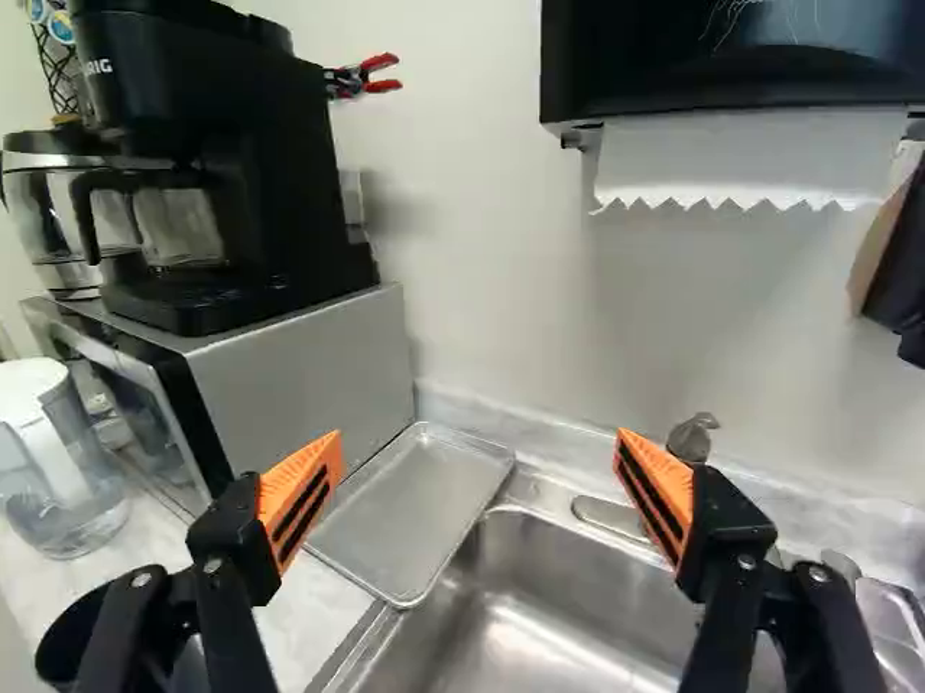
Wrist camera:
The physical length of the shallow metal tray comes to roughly 32.1 centimeters.
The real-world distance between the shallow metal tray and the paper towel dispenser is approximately 61.3 centimeters.
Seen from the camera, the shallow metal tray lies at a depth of 57.1 centimeters.
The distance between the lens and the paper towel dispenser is 21.8 centimeters.
